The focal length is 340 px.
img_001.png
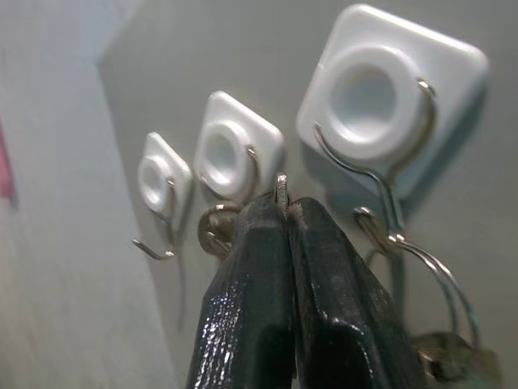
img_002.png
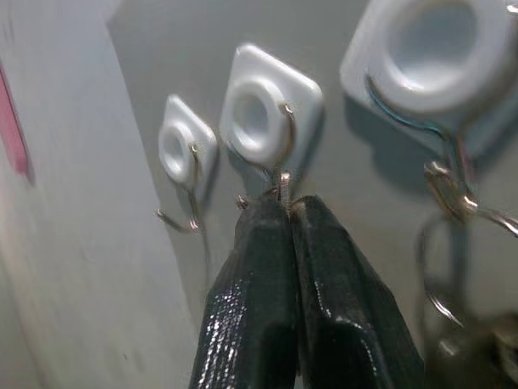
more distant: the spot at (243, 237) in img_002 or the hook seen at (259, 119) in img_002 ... the hook seen at (259, 119) in img_002
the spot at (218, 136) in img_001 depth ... 6 inches
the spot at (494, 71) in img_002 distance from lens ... 3 inches
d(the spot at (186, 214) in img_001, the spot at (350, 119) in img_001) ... 4 inches
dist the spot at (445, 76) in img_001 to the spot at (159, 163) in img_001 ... 5 inches
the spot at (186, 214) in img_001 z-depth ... 7 inches
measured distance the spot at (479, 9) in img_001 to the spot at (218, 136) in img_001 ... 4 inches
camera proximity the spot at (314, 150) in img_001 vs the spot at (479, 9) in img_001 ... the spot at (479, 9) in img_001
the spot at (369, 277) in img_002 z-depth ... 3 inches
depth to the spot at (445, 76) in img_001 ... 3 inches
